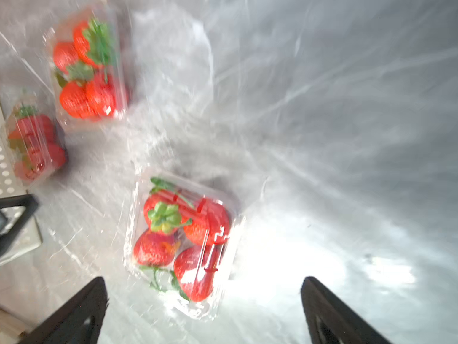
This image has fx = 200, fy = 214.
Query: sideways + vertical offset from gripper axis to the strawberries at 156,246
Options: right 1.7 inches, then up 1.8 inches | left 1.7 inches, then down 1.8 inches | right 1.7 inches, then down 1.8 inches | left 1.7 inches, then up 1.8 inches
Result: left 1.7 inches, then down 1.8 inches
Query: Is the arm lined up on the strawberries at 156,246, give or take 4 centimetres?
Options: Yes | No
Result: No
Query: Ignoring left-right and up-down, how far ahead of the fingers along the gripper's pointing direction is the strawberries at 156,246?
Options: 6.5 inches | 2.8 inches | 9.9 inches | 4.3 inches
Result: 2.8 inches
